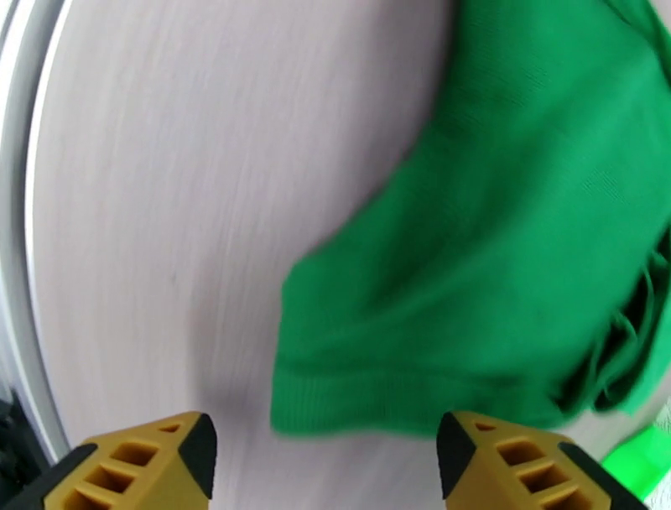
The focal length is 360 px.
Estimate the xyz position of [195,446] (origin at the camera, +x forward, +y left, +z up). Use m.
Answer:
(0.076, 0.035, -0.048)

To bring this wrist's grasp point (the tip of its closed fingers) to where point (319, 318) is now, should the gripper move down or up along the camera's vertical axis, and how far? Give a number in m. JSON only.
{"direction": "up", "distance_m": 0.031}

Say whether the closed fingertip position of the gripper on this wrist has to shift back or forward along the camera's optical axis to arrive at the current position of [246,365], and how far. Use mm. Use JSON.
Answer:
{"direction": "forward", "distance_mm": 24}

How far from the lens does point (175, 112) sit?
8.2 centimetres

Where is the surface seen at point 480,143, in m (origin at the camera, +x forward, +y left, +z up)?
(0.096, -0.045, 0.035)

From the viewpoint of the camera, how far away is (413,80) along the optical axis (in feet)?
0.296

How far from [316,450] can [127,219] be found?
0.119m

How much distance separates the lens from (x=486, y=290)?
0.372 feet

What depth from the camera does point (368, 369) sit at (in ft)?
0.397

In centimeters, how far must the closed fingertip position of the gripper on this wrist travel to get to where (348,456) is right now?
6.7

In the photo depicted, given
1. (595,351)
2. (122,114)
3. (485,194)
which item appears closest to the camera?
(122,114)

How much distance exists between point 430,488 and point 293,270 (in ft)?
0.541

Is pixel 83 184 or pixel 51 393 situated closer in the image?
pixel 83 184

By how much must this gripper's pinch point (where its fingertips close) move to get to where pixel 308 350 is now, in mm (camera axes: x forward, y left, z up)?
(20, 10, 20)

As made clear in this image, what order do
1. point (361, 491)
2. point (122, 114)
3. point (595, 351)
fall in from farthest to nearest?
point (361, 491), point (595, 351), point (122, 114)

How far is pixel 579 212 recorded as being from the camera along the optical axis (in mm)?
109

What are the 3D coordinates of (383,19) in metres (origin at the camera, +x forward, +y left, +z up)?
(0.082, -0.014, 0.068)

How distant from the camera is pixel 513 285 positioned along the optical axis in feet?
0.375

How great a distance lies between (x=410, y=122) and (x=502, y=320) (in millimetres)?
78

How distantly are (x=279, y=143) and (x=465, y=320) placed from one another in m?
0.084

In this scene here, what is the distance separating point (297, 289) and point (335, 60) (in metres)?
0.067

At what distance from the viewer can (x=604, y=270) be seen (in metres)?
0.124

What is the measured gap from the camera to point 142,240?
0.093 m

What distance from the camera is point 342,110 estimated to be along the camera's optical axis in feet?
0.297

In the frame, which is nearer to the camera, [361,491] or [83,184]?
[83,184]

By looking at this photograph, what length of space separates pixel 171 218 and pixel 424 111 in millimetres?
79
